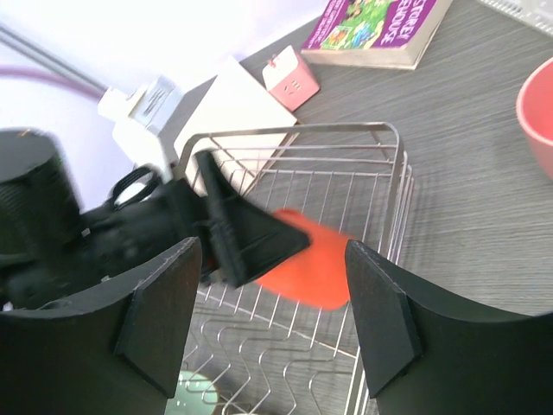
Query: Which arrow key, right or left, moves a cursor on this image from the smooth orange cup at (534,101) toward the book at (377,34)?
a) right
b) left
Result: b) left
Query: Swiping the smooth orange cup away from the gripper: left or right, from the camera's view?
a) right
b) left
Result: a) right
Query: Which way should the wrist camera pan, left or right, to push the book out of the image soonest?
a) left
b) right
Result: a) left
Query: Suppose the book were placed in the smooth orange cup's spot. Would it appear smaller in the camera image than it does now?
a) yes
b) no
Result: b) no
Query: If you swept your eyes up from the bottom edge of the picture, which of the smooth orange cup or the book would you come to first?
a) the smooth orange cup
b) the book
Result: a) the smooth orange cup
